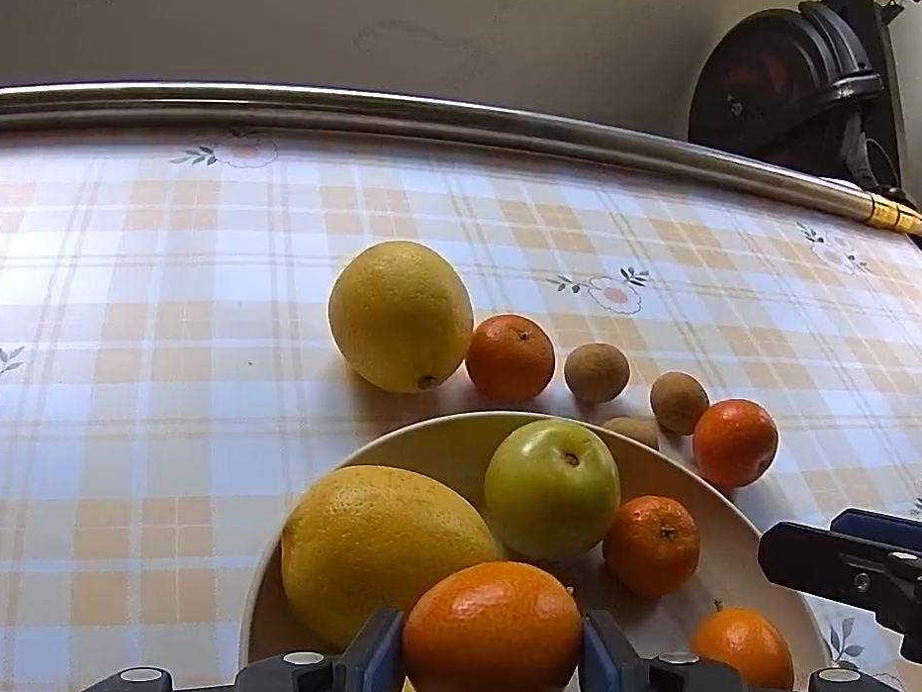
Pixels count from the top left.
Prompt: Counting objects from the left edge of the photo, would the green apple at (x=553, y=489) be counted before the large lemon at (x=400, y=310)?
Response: No

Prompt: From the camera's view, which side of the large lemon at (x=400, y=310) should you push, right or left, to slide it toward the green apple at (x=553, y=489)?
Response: Left

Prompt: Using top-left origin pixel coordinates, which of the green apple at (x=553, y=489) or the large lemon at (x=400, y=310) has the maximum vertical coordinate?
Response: The green apple

